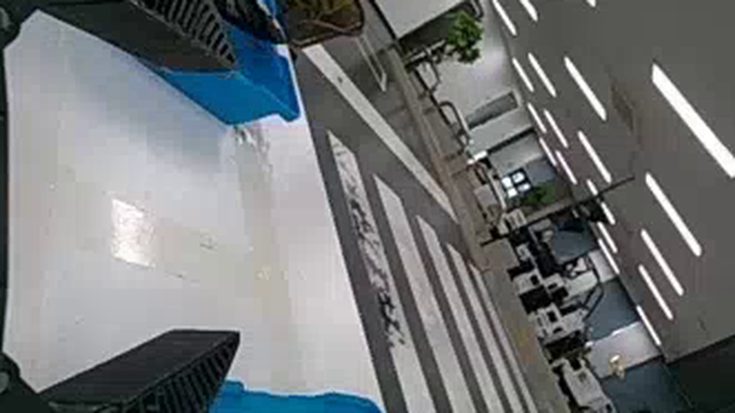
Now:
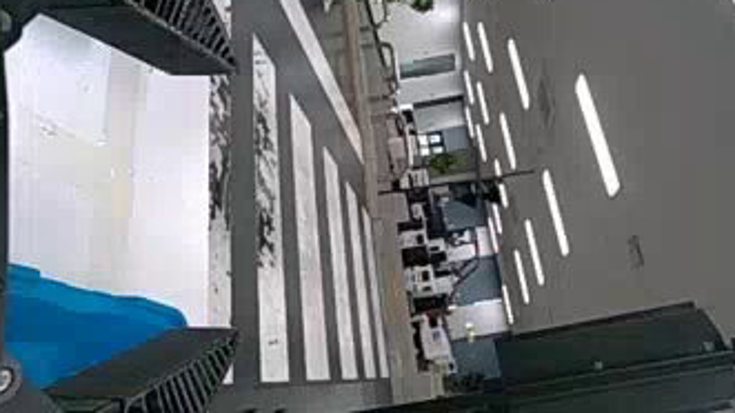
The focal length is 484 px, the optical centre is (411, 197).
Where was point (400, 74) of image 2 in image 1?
[467, 125]
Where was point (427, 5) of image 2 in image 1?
[474, 54]
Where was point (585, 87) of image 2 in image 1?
[662, 76]
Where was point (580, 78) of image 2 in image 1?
[655, 69]
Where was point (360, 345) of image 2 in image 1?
[509, 405]
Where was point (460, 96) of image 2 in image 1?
[531, 129]
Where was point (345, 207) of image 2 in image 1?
[453, 268]
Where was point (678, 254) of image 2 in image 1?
out of view
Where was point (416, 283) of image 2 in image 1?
[544, 326]
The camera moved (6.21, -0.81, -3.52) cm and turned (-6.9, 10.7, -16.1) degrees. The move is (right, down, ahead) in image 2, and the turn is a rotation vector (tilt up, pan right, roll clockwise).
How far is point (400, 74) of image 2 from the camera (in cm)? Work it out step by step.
Same point in image 1: (467, 125)
Lens distortion: small
Without the rotation = (467, 125) rotated by (6.9, -10.7, 16.1) degrees = (404, 72)
Parallax in x = 404 − 400 = 4 px, too small to triangulate
Depth by eye ≈ 755.3 cm
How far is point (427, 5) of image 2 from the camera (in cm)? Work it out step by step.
Same point in image 1: (474, 54)
Lens distortion: small
Without the rotation = (474, 54) rotated by (6.9, -10.7, 16.1) degrees = (432, 3)
Parallax in x = 432 − 427 = 5 px, too small to triangulate
Depth by eye ≈ 740.1 cm
